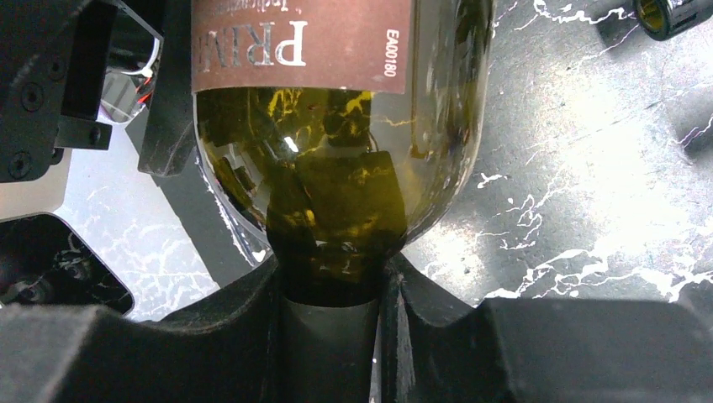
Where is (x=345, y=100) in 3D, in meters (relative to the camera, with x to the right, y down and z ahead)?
(-0.002, -0.020, 0.069)

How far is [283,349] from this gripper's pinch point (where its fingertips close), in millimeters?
50

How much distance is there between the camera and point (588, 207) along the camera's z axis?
0.718 feet

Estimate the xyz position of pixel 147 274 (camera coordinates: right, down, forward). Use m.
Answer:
(-0.221, 0.073, 0.382)

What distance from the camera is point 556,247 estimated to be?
0.755ft

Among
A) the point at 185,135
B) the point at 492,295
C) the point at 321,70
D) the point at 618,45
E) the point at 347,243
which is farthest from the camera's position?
the point at 492,295

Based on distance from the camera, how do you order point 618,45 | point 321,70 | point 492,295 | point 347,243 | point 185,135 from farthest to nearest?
point 492,295, point 618,45, point 185,135, point 347,243, point 321,70

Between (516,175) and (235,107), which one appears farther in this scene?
(516,175)

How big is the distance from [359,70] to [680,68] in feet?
0.703

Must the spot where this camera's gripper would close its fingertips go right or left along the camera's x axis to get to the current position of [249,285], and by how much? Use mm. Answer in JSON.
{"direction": "left", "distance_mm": 20}

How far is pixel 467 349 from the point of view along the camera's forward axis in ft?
0.143

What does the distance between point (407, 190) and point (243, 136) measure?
3.8 cm

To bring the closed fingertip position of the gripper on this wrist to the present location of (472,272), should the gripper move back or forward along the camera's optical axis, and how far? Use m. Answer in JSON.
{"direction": "forward", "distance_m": 0.104}

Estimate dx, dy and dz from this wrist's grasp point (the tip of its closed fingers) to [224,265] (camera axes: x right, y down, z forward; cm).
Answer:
(-11.5, 3.8, 18.8)

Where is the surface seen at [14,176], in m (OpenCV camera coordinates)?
(-0.078, -0.006, 0.082)

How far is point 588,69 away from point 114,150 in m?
0.404

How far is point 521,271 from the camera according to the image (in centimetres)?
24.1

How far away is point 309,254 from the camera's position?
0.094 metres

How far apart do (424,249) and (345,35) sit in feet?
0.700

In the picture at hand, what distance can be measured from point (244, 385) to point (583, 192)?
0.220m

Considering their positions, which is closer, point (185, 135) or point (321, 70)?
point (321, 70)

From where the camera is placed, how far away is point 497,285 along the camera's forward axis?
0.249 m

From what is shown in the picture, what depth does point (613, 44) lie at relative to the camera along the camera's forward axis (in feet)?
0.648

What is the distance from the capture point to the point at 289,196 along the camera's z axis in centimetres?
8.3

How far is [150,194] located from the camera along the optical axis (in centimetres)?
35.3
